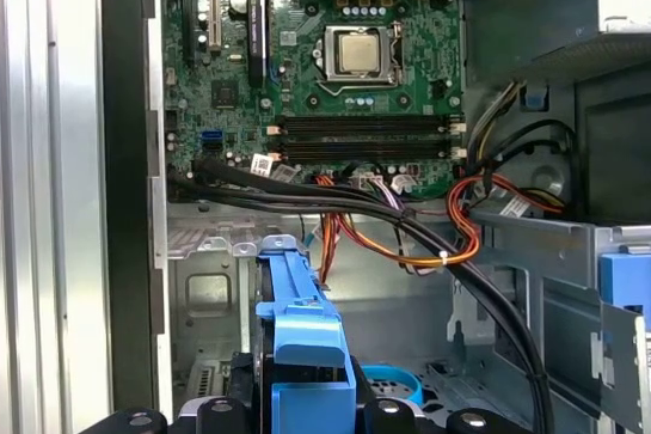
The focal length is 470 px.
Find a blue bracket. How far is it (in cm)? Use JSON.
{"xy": [312, 413], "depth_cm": 10.9}
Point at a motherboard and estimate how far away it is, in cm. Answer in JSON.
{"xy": [312, 19], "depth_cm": 38.2}
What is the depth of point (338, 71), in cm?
38.0
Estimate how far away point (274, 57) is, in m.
0.379
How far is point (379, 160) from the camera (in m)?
0.381
